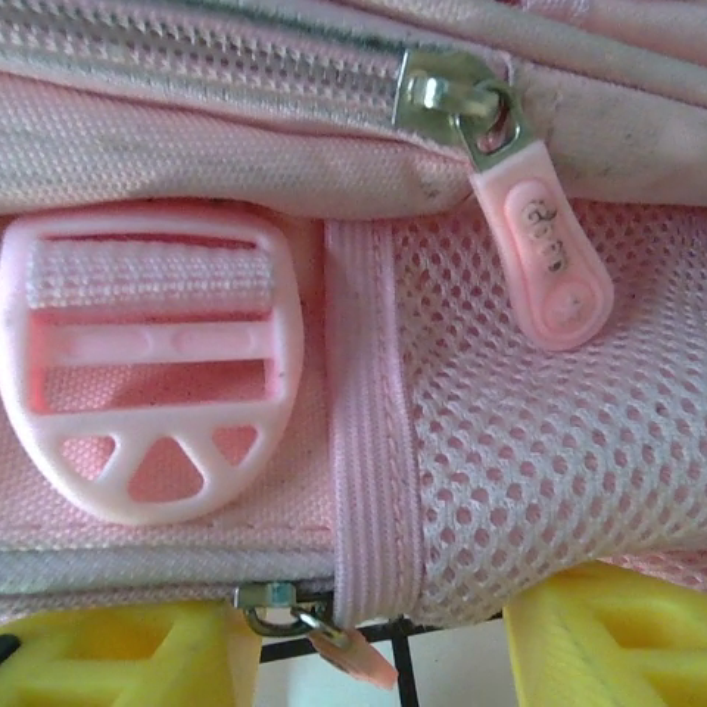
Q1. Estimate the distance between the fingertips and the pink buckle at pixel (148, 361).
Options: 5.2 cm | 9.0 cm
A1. 5.2 cm

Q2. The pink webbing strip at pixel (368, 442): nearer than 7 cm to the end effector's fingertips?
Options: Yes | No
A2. Yes

